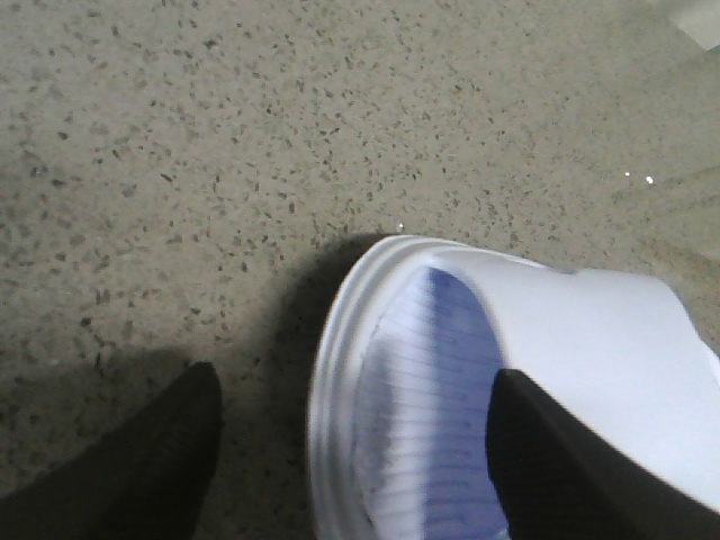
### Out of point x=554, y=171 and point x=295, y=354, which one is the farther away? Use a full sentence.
Of point x=554, y=171 and point x=295, y=354, the more remote from the camera is point x=554, y=171.

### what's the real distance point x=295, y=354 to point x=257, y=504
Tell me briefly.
The distance from point x=295, y=354 to point x=257, y=504 is 4 centimeters.

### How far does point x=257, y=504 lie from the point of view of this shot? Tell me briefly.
The camera depth at point x=257, y=504 is 13 centimeters.

